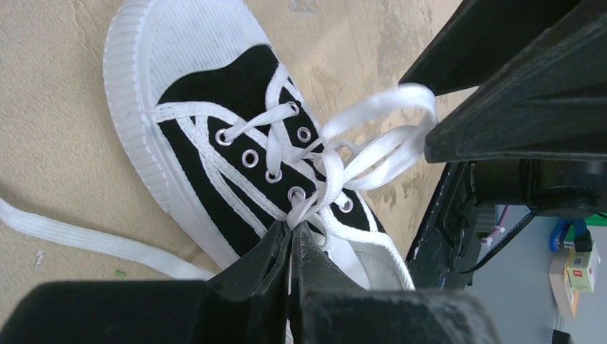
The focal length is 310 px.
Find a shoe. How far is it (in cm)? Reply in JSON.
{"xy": [232, 154], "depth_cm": 14.6}
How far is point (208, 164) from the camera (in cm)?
14.1
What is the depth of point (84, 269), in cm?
14.3
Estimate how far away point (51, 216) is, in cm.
13.7
